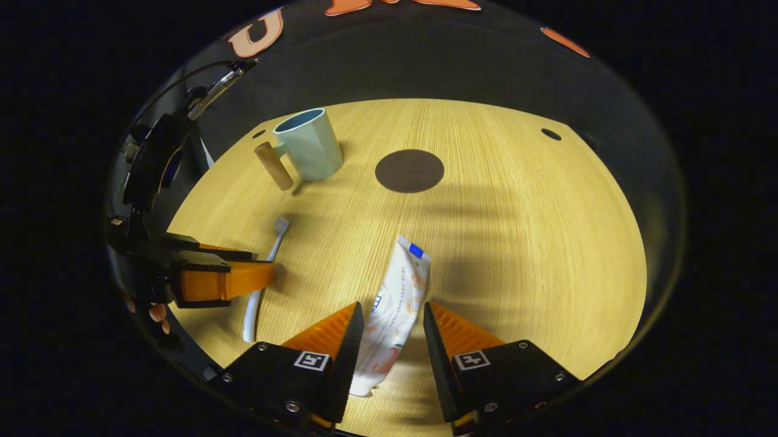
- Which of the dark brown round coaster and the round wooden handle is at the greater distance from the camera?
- The dark brown round coaster
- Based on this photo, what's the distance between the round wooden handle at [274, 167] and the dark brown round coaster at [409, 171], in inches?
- 7.3 inches
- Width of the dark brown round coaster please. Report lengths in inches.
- 3.9 inches
